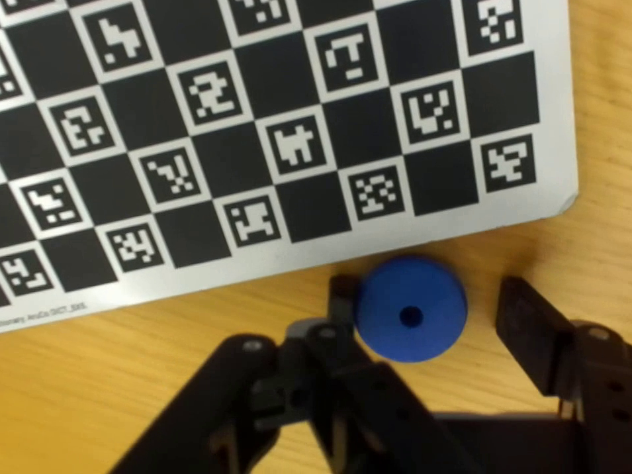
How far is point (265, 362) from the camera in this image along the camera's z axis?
111mm

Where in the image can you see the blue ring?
[409,279]

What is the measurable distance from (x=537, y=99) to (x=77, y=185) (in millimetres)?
139

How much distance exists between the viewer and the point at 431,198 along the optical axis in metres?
0.147

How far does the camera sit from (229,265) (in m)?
0.160

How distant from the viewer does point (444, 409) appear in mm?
180

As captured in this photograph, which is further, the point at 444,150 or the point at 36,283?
the point at 36,283

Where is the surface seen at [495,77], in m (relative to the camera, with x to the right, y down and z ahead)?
(0.050, -0.044, 0.133)

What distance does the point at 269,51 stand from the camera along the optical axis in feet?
0.442

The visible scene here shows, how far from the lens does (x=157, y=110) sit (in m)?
0.143

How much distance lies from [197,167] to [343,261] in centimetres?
5.6

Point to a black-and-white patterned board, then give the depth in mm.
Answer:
(323, 246), 155 mm

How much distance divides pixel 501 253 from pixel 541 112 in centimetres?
4.7

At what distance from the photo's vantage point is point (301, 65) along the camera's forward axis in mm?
136

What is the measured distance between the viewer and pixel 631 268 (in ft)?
0.513

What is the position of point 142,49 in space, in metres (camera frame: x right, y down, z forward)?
(-0.048, -0.052, 0.137)

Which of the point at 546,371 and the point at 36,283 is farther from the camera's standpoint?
the point at 36,283
